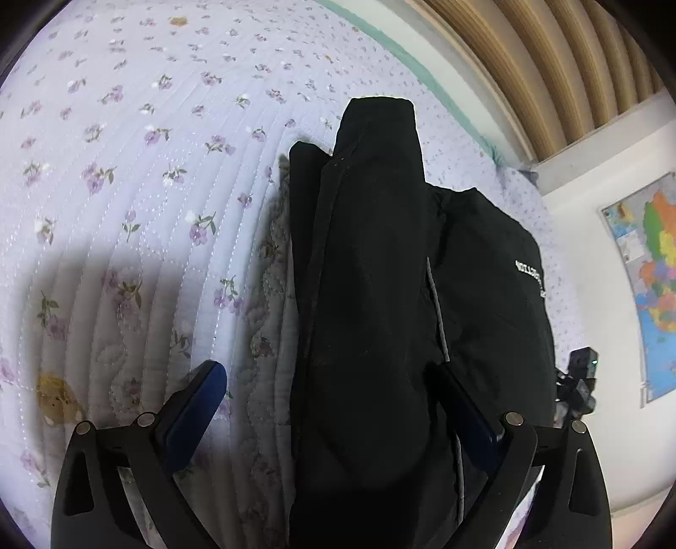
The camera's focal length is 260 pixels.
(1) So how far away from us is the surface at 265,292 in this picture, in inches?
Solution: Approximately 4.6 inches.
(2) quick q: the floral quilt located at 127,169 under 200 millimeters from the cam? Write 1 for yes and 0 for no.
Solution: 1
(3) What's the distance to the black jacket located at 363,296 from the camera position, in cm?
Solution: That's 9.0 centimeters.
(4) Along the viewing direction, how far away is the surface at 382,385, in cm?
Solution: The surface at 382,385 sits about 8.3 centimeters away.
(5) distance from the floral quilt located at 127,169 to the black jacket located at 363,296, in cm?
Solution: Looks like 11.9 centimeters.
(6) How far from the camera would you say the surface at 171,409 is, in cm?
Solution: That's 6.3 centimeters.
